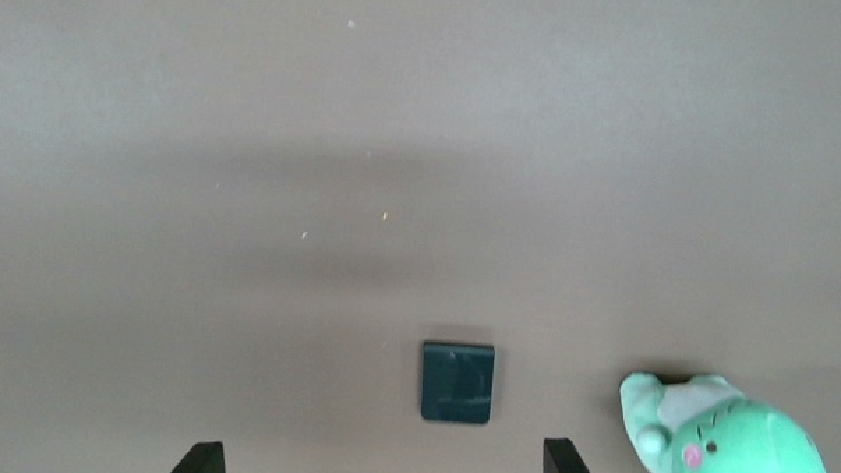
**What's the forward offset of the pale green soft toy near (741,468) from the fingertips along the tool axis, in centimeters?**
19.6 cm

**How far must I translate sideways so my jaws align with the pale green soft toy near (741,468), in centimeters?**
23.7 cm to the right

